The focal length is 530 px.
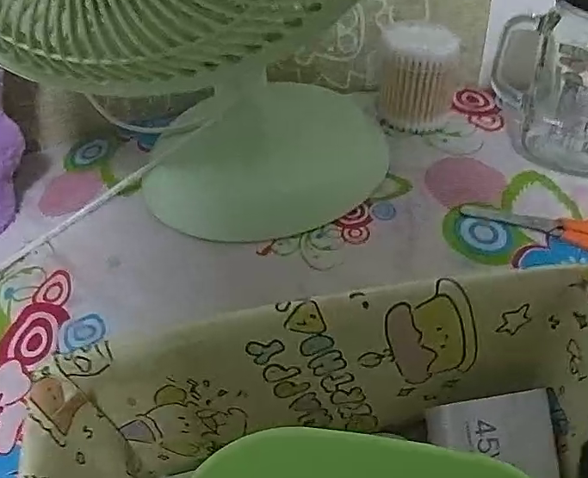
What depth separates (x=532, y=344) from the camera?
180mm

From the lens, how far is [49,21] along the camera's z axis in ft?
0.626

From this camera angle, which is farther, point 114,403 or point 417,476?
point 114,403

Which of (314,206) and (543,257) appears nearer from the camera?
(543,257)

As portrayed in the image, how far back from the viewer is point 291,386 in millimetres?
174

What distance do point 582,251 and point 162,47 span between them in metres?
0.265

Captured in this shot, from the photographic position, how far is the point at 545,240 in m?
0.308

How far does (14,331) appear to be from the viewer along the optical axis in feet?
0.981

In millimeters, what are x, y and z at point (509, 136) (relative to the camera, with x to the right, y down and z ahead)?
(166, -88, 393)

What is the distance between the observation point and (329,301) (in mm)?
160

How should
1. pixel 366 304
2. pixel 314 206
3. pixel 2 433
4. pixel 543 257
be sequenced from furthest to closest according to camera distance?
pixel 314 206 → pixel 543 257 → pixel 2 433 → pixel 366 304

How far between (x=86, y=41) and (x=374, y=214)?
203 millimetres

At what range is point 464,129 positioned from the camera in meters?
0.400

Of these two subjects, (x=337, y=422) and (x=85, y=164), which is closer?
(x=337, y=422)

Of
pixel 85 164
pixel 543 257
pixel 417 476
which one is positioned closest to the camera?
pixel 417 476

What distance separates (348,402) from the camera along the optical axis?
0.609 feet

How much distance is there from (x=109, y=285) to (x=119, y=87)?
0.125m

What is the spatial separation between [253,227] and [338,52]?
19.9 centimetres

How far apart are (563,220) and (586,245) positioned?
0.025m

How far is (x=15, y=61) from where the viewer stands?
8.88 inches

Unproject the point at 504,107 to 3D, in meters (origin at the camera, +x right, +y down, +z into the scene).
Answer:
(0.175, -0.122, 0.425)

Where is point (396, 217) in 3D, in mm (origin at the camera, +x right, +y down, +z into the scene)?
(63, -14, 328)

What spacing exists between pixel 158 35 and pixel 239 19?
0.033m
